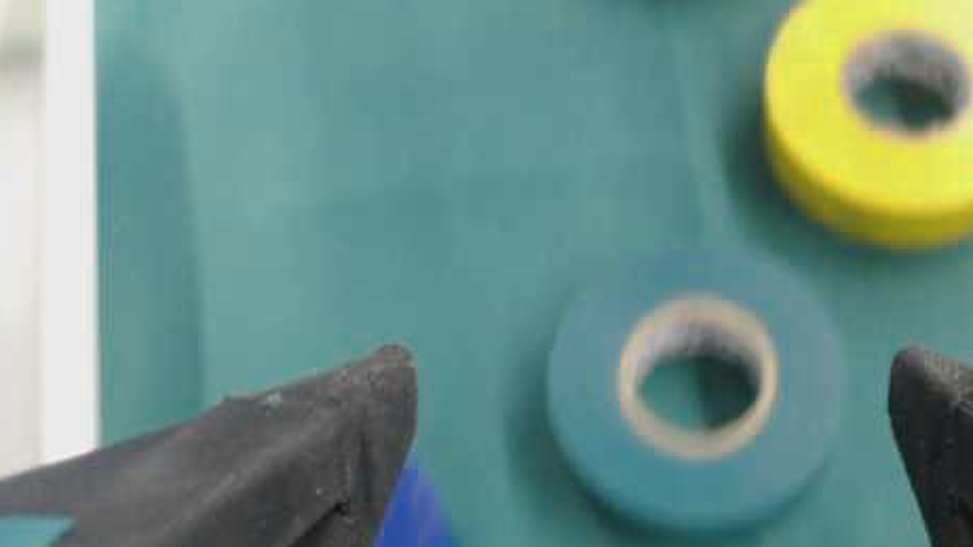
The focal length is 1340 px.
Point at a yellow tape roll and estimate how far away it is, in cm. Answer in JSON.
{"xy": [933, 28], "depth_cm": 35.6}
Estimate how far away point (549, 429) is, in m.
0.330
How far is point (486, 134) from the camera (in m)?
0.366
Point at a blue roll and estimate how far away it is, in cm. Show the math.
Location: (703, 300)
Endpoints: (547, 389), (843, 389)
Apparent span = 843 − 547 = 296 px
Real span ≈ 6.9 cm
Depth = focal length × real span ÷ apparent span = 1340 × 6.9 ÷ 296 = 31.2 cm
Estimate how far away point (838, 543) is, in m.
0.316
